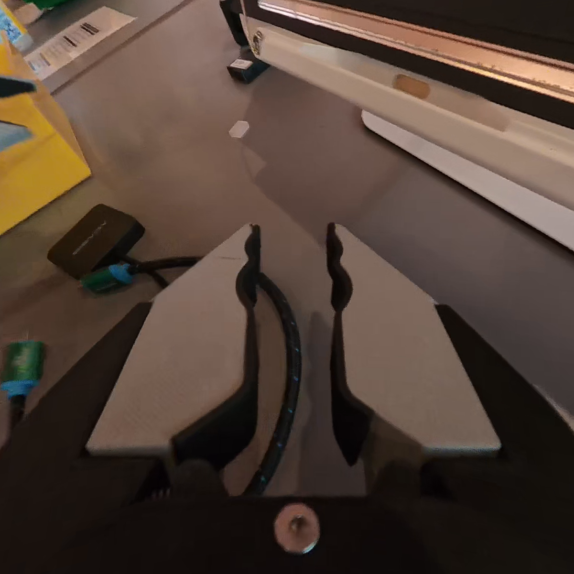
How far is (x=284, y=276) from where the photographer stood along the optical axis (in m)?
0.229

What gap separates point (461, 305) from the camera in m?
0.183

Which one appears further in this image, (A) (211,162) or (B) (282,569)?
(A) (211,162)

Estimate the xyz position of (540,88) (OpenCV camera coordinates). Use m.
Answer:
(0.074, -0.058, 0.106)

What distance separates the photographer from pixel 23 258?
341 mm

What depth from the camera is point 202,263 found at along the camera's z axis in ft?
0.361

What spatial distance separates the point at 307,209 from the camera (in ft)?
0.831

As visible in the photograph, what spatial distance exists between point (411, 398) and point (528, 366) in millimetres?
116

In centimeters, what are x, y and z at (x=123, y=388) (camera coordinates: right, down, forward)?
(-3.1, 1.9, 7.5)

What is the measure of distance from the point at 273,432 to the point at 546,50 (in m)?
0.174

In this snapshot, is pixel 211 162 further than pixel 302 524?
Yes

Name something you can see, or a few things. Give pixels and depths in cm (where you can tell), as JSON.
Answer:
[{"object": "switch", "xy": [94, 239], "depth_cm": 29.6}, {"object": "black braided cable", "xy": [291, 351]}]

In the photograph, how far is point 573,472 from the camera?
0.200 feet

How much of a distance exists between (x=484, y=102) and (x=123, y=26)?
28.53 inches

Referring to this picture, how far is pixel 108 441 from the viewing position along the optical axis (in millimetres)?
66

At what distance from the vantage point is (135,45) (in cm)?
56.4

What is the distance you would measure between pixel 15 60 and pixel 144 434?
432 millimetres
